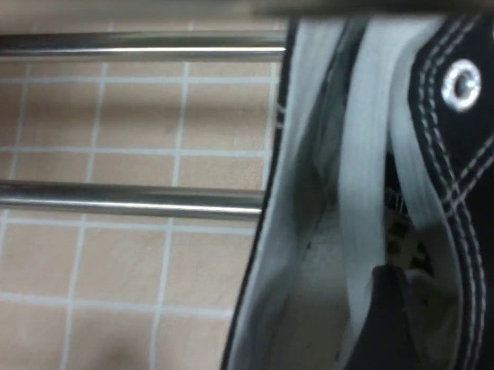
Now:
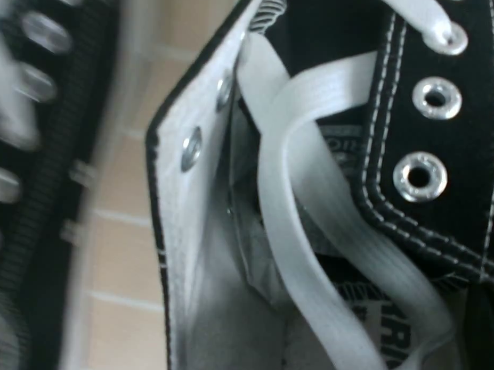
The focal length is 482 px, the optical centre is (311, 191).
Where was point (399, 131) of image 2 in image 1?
moved
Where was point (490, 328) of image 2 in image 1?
on the gripper
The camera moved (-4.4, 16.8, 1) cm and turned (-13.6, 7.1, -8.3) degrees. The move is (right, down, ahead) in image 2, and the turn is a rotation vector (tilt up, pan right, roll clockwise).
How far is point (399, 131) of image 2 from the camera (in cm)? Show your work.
Same point in image 1: it moved, so can't triangulate
Depth by eye ≈ 9.2 cm
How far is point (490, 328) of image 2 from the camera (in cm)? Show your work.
Same point in image 1: it moves with the camera, so can't triangulate
Depth by eye ≈ 8.4 cm
